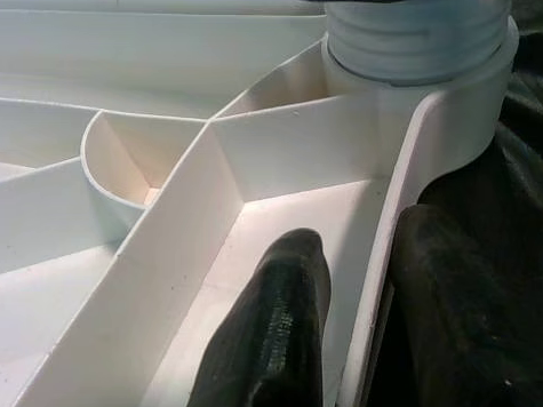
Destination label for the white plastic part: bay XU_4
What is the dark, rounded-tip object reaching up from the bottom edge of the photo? It is one of the gripper's fingers.
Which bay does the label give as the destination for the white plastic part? The label gives bay XU_4 as the destination.
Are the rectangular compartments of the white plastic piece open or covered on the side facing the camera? Open
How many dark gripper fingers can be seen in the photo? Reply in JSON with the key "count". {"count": 2}
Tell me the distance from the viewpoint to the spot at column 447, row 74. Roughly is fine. Its depth is about 120 mm.
